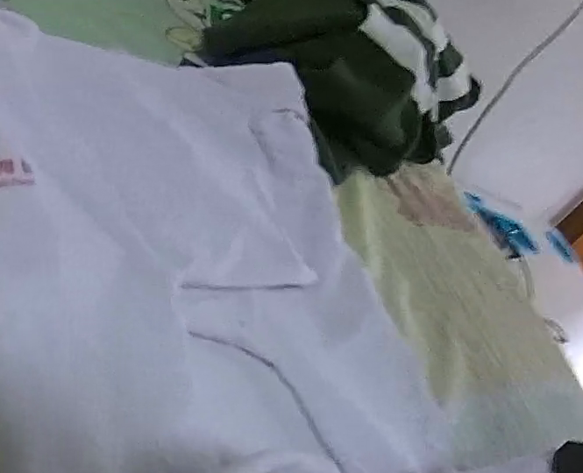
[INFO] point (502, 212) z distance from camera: 124.1 cm.
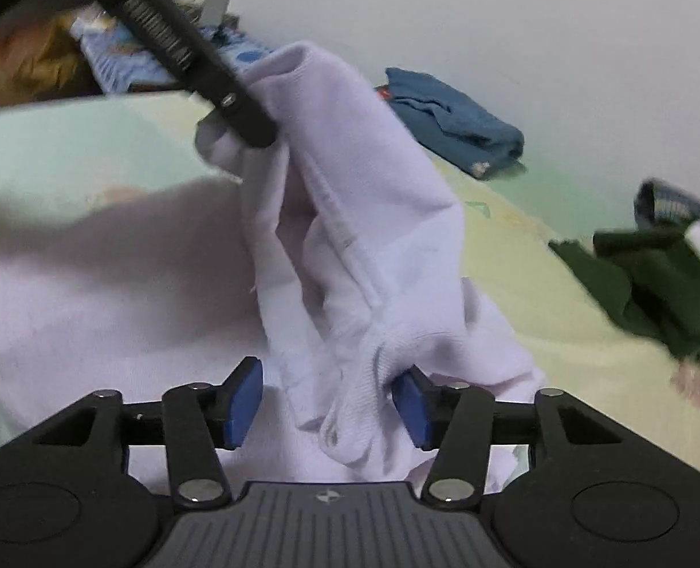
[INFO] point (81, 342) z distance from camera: 16.3 cm.
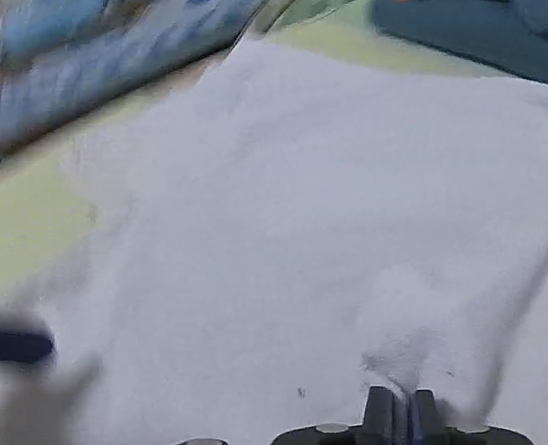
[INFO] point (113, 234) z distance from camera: 28.9 cm.
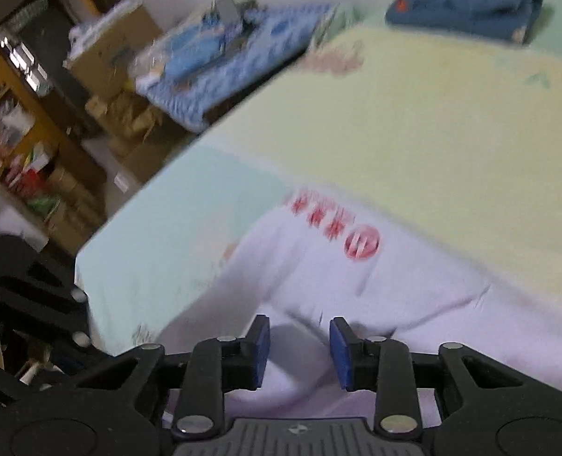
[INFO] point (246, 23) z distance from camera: 79.0 cm.
